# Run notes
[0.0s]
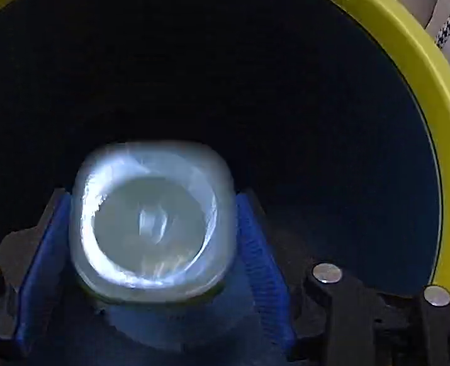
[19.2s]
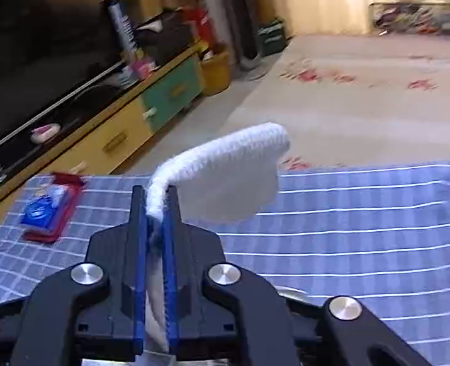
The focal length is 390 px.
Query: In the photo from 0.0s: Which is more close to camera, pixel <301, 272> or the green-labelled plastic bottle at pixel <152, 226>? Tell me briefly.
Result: Pixel <301, 272> is nearer.
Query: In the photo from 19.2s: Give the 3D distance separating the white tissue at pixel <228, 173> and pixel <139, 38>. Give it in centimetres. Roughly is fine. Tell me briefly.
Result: That's roughly 205 cm.
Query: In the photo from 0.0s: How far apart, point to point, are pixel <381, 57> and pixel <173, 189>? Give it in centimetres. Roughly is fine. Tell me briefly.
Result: Best guess: 10 cm.
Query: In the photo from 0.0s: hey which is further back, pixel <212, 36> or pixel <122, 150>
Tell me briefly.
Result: Pixel <212, 36> lies farther out.
